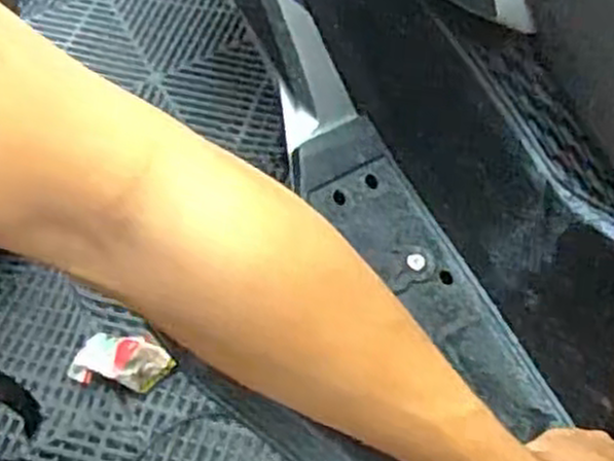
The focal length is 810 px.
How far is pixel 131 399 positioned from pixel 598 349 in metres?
0.51

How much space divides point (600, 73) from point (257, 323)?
0.690 feet

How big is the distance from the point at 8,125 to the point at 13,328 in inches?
27.65

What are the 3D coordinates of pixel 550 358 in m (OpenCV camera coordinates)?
(0.149, 0.078, 0.490)

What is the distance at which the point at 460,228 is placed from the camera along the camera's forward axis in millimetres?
532

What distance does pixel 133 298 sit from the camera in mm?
298

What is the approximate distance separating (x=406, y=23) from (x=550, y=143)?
0.12m

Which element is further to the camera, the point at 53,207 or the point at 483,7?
the point at 483,7

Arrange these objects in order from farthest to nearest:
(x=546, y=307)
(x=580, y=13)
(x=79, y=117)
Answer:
1. (x=546, y=307)
2. (x=580, y=13)
3. (x=79, y=117)

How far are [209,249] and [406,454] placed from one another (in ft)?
0.47

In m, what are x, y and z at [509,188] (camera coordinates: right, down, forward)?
(0.118, -0.024, 0.469)

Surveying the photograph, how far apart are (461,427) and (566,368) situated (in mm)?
166

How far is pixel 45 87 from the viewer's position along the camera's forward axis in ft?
0.80

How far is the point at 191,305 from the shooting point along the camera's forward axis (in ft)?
0.97

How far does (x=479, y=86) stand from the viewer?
457 millimetres

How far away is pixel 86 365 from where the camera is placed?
796 millimetres

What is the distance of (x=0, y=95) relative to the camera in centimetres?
23.1

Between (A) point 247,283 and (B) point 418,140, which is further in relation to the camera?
(B) point 418,140

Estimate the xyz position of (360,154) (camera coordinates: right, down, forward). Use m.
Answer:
(0.038, -0.053, 0.568)

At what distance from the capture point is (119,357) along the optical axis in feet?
2.63

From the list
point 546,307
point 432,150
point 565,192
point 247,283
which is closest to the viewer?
point 247,283

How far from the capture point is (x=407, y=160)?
549 mm

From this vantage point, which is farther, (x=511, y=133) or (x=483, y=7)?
(x=511, y=133)
